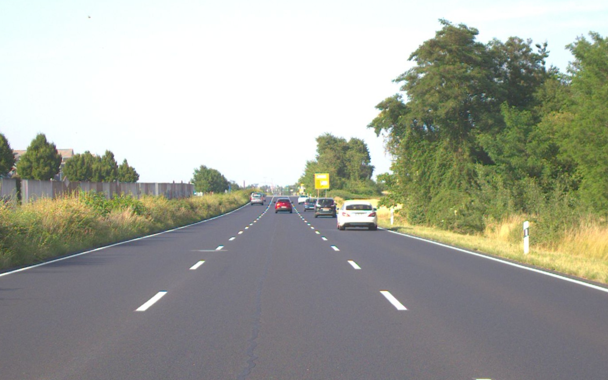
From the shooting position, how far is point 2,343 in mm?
15883

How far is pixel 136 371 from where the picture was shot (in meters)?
13.1

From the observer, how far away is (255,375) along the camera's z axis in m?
13.0

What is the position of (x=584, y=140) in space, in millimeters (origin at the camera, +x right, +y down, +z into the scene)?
(13055, -2277, 71458)

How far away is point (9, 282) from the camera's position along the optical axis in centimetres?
2661

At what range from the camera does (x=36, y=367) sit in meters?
13.6

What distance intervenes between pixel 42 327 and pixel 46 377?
4.79m

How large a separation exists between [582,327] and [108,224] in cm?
3328

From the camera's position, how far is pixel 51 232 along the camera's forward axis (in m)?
41.7

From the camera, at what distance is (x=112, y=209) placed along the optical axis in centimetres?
5814

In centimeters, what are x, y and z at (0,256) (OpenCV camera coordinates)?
(-617, 134, 3108)

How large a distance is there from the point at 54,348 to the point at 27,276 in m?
13.6

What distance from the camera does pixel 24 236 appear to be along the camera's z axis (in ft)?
113

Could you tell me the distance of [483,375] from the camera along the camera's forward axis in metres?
13.2

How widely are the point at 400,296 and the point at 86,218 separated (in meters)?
25.8

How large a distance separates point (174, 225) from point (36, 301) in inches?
2081

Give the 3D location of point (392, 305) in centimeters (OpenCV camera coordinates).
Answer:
(124, 161, 2149)
